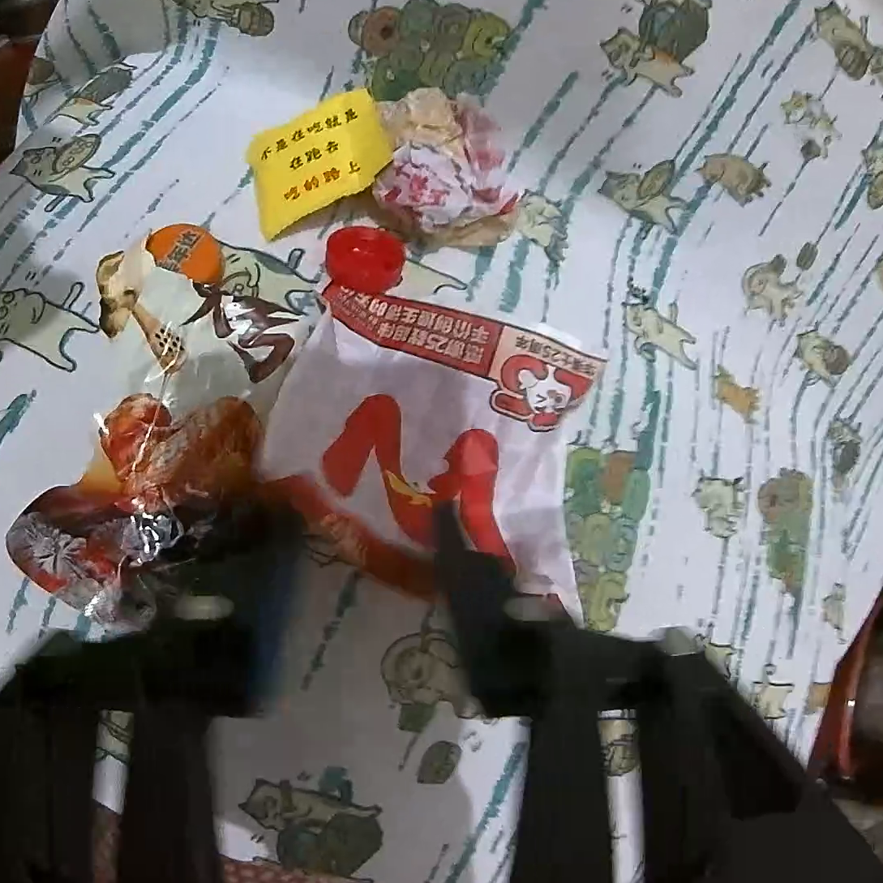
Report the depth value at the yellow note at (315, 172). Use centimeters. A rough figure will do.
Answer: 18cm
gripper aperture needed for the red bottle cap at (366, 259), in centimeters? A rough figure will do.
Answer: 3cm
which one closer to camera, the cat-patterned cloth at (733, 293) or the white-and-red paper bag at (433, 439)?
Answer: the white-and-red paper bag
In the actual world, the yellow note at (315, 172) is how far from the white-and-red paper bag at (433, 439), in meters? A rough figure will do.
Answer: 0.11m
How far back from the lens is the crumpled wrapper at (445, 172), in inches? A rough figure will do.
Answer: 6in
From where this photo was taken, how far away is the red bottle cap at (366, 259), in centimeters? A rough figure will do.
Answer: 18cm
